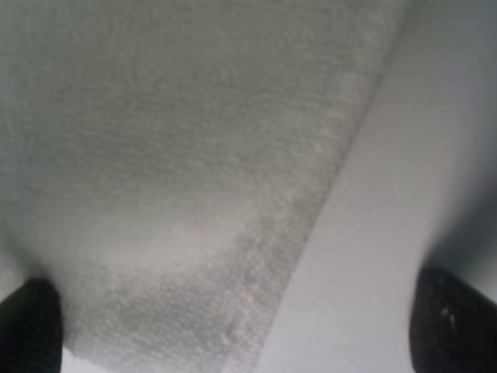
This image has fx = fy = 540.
To grasp the cloth at [144, 107], the jaws have to slide left.
To line the gripper up with the cloth at [144, 107] in its own frame, it must move 44 mm up.
The camera sees the cloth at [144, 107] at a depth of 105 mm.
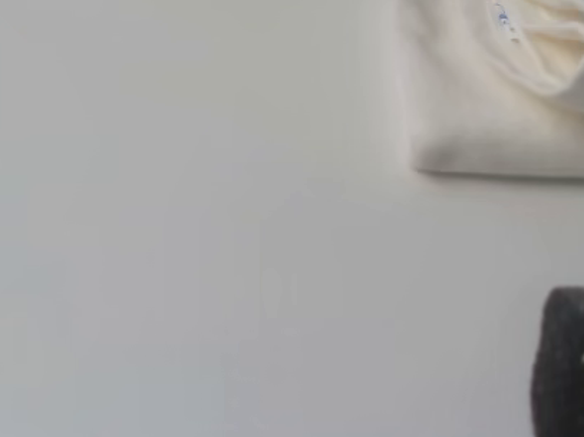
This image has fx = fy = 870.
To grasp the towel at [534, 33], the jaws have to slide right.
The camera sees the towel at [534, 33] at a depth of 453 mm.
